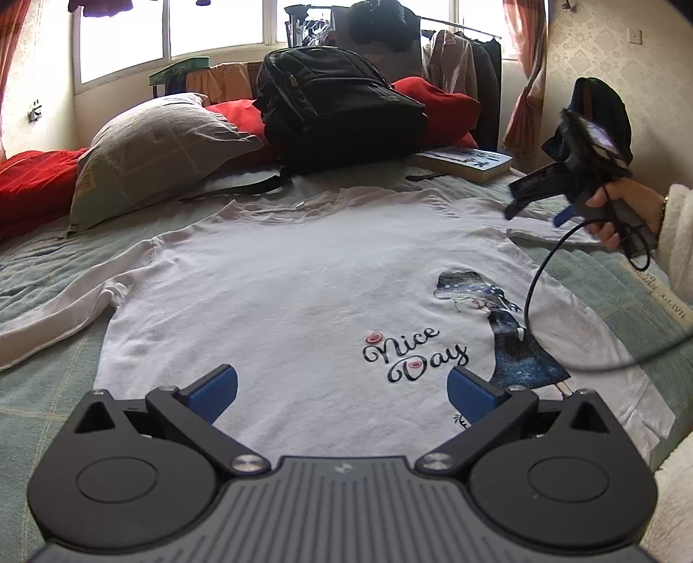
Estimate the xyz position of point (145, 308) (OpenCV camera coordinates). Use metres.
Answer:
(-0.192, 0.016, 0.272)

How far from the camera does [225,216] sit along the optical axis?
0.45 metres

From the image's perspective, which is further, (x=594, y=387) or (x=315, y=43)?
(x=315, y=43)

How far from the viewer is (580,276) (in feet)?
1.05

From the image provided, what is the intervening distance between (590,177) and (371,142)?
462 millimetres

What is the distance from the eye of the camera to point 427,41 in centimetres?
158.1

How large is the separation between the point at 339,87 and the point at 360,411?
2.035 ft

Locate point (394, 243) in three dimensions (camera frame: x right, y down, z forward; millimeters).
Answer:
(58, -54, 358)

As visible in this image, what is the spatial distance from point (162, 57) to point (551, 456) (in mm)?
2704

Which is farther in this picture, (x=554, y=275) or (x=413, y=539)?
(x=554, y=275)

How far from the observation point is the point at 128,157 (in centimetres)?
51.8

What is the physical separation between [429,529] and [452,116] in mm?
1026

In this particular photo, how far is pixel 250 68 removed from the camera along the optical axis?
1.44m

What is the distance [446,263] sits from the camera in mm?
324

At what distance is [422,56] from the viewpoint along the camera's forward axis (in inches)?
62.68

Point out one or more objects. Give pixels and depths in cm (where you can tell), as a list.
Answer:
- grey pillow [152,147]: 53.2 cm
- cable [535,278]
- book [468,163]: 65.9 cm
- black backpack [338,108]: 53.3 cm
- green bed cover [39,390]
- white long-sleeved shirt [282,286]: 29.6 cm

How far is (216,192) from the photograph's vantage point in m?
0.55

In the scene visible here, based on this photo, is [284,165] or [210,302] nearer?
[210,302]
